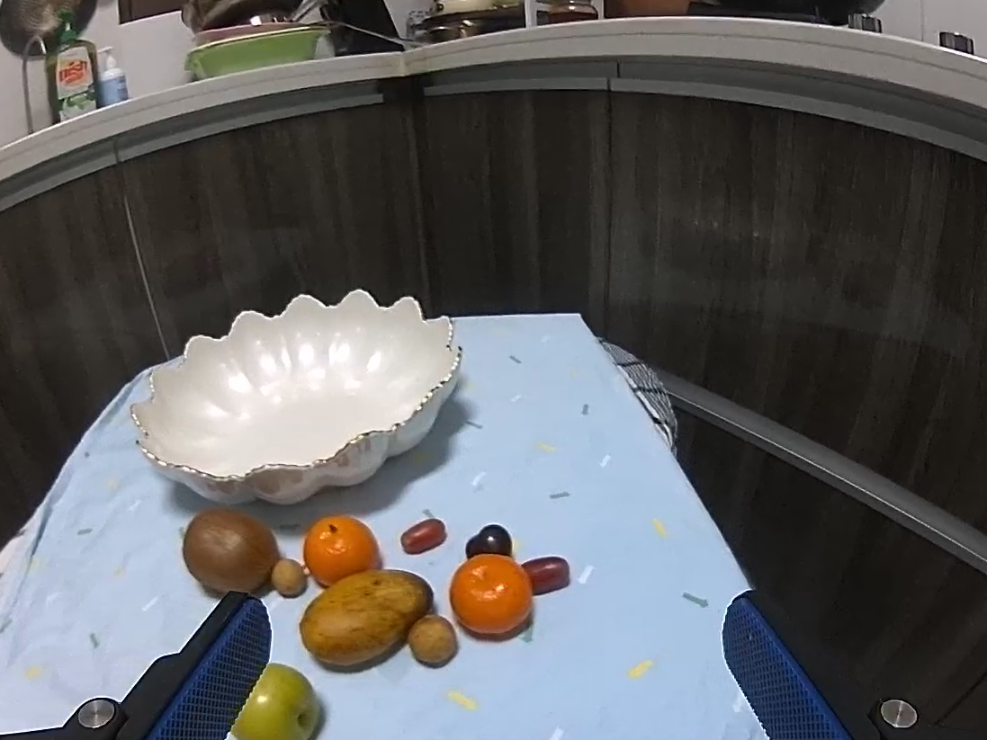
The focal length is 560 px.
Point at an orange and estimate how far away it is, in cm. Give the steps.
Position in the image: (489, 591)
Endpoints: (450, 594), (532, 594)
Span in pixels = 532 - 450 = 82 px
Physical span ~ 4.3 cm
Depth = focal length * physical span / span in pixels = 560 * 4.3 / 82 = 29.4 cm
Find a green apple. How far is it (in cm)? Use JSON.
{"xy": [280, 717], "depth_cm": 21.5}
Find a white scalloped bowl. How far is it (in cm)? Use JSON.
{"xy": [285, 408], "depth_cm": 49.3}
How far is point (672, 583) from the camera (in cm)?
30.7
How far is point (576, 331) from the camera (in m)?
0.58
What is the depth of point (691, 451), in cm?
61.6
